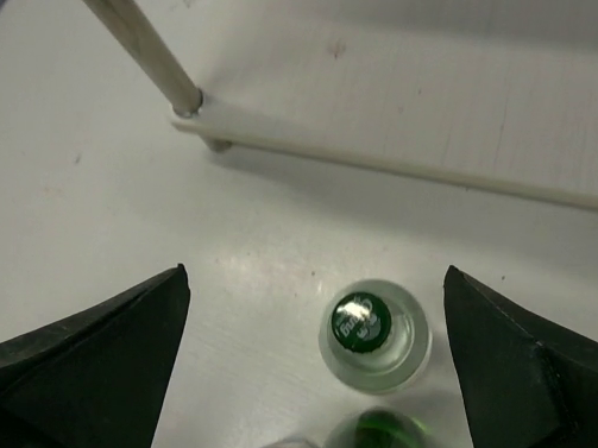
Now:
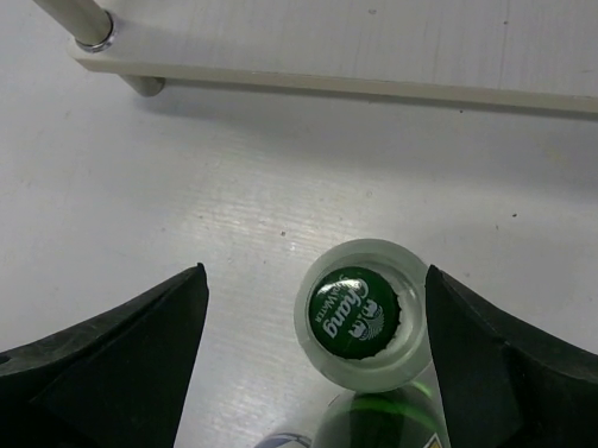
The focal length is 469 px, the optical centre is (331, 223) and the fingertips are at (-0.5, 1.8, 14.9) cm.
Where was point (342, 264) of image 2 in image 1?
[357, 290]
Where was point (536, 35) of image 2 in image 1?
[524, 138]
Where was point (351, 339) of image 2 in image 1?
[357, 339]
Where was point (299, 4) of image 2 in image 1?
[345, 98]
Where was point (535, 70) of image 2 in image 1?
[521, 165]
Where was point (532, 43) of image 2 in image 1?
[520, 144]
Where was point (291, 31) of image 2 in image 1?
[337, 118]
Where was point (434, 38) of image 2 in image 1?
[446, 133]
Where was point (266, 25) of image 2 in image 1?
[319, 111]
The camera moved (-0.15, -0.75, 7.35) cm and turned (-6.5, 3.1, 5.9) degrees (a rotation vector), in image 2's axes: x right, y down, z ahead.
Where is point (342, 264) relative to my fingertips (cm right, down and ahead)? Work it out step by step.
In image 1: (357, 290)
Lens distortion: small, but the parallax is too slight for a reliable depth
Depth ~ 17.4 cm
Right of the camera = (x - centre x) * depth / focal length = (342 - 331) * 17.4 / 469 = 0.4 cm
Down from the camera = (y - centre y) * depth / focal length = (264 - 223) * 17.4 / 469 = 1.5 cm
From the fingertips = (right, down, depth) - fingertips = (0.4, 1.5, 17.4) - (-0.5, 1.8, 14.9) = (0.9, -0.3, 2.5) cm
Would the fingertips close on that exact spot? no
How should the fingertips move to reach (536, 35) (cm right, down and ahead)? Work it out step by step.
In image 1: (524, 138)
Lens distortion: small
Corrected for the turn = (524, 138) rotated by (6.5, -3.1, -5.9) degrees = (488, 66)
Parallax in x = 488 - 536 = -48 px
Pixels from centre = 488 - 331 = 157 px
Depth = (focal length * move right - pixels from centre * move ahead) / parallax = (469 * (-0.15) - 157 * 7.35) / (-48) = (-70.35 - 1153.95) / (-48) = -1224.3 / (-48) = 25.5 cm
Right of the camera ~ 11.3 cm
Down from the camera ~ -10.3 cm
From the fingertips = (right, down, depth) - fingertips = (11.3, -10.3, 25.5) - (-0.5, 1.8, 14.9) = (11.8, -12.1, 10.6) cm
Would the fingertips close on that exact spot? no
